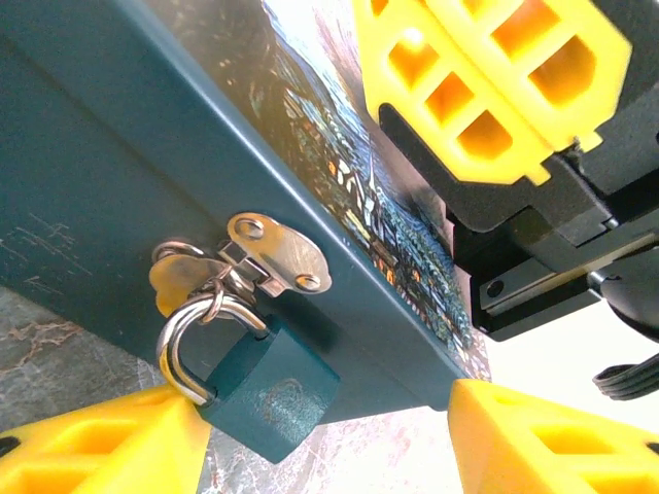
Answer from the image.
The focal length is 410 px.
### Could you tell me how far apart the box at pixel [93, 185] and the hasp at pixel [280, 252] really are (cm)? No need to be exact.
3 cm

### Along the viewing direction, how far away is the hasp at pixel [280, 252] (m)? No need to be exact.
0.07 m

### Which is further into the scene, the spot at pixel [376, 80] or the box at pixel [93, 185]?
The spot at pixel [376, 80]

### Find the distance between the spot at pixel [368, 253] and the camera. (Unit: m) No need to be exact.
0.08 m

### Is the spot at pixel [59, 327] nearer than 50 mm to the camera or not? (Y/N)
N

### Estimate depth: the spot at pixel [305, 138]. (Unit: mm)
75 mm

